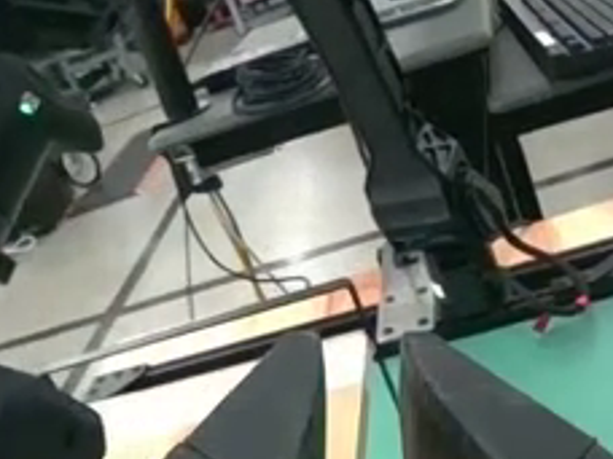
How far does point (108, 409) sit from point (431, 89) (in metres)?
0.630

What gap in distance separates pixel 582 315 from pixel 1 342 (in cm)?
306.0

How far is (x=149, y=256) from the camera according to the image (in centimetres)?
365.4

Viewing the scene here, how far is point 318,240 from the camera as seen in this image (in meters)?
2.988

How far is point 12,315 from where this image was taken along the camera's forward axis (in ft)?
11.852

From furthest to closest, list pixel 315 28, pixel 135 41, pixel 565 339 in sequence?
pixel 135 41, pixel 565 339, pixel 315 28

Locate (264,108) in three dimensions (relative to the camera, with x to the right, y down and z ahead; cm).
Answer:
(-5.4, -15.4, 111.2)

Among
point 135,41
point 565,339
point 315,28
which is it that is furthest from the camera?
point 135,41

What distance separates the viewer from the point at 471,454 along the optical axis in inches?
2.99

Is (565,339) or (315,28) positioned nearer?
(315,28)

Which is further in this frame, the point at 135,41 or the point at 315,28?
the point at 135,41

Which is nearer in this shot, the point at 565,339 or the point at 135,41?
the point at 565,339

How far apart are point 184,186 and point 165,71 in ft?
0.607

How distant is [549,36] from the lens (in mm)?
1085

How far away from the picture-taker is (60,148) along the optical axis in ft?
1.141

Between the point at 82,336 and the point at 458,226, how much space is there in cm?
268.9

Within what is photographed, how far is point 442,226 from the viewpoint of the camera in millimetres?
669

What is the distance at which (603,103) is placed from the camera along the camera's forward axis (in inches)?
40.58

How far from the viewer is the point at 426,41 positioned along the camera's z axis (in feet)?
3.473

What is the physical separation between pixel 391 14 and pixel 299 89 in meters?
0.207

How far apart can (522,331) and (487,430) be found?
2.108ft

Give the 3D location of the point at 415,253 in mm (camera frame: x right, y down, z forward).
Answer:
(89, 20, 725)

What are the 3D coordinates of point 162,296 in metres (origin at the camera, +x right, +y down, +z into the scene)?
(-0.537, 0.249, 3.229)
